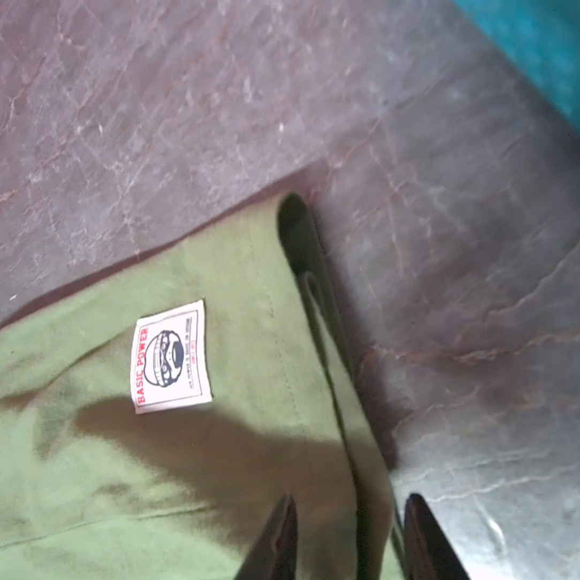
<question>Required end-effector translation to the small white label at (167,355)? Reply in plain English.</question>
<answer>It's 74 millimetres to the left, 3 millimetres up and 69 millimetres forward.</answer>
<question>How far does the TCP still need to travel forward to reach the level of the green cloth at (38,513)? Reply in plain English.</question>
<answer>52 millimetres or so.</answer>
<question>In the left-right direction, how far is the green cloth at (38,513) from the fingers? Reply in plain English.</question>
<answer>Close to 143 millimetres to the left.</answer>
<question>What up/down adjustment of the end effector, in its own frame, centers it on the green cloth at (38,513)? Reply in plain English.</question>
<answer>The TCP, moving up or down in the gripper's own frame to center on the green cloth at (38,513), needs to go 69 millimetres down.</answer>
